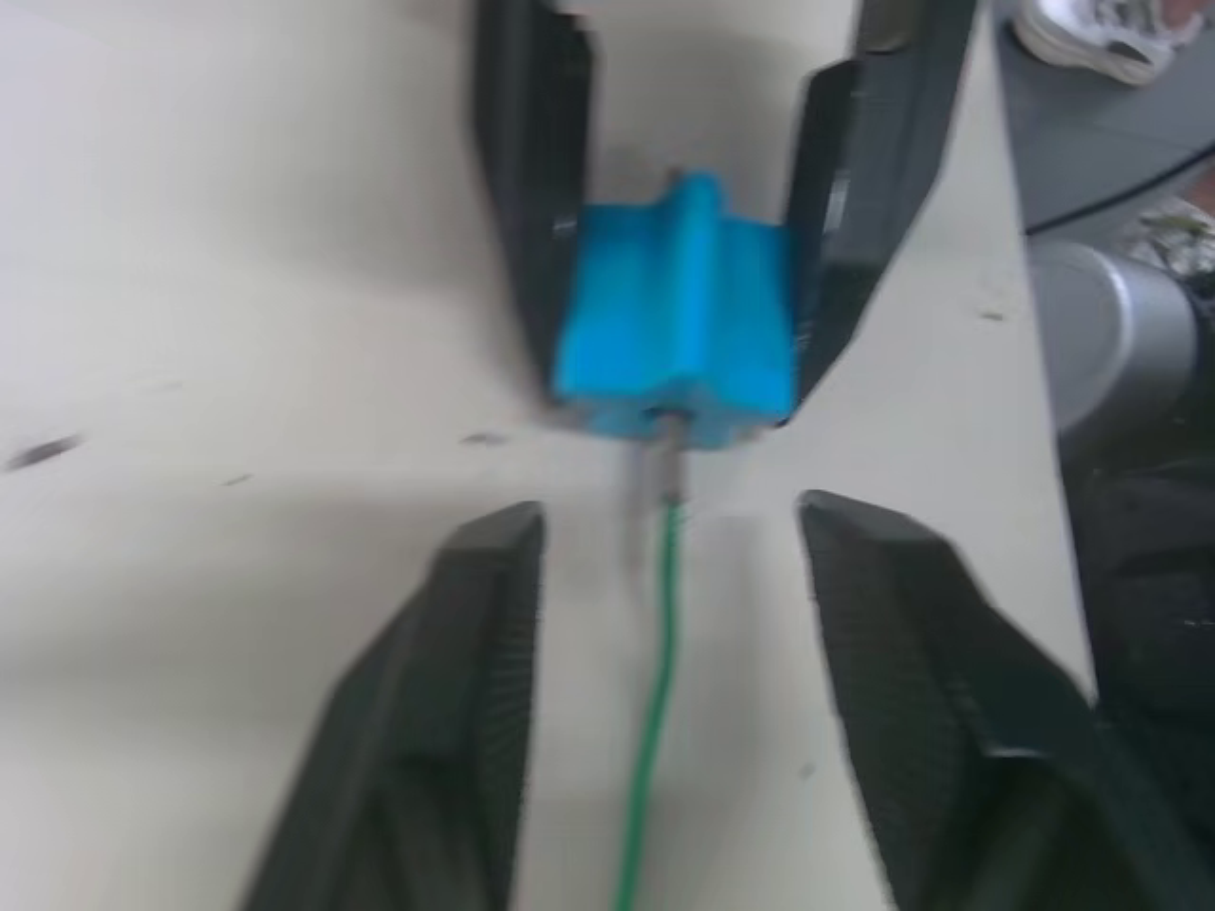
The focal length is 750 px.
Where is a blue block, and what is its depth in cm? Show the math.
Position in the image: (676, 323)
Edge pixels: (670, 408), (701, 175)
Apparent span = sqrt((701 - 670)^2 + (408 - 175)^2) = 235 px
Physical span: about 3.0 cm
Depth = focal length * physical span / apparent span = 750 * 3.0 / 235 = 9.6 cm
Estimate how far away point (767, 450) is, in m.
0.119
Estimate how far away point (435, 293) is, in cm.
11.5
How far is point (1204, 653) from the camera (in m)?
0.237
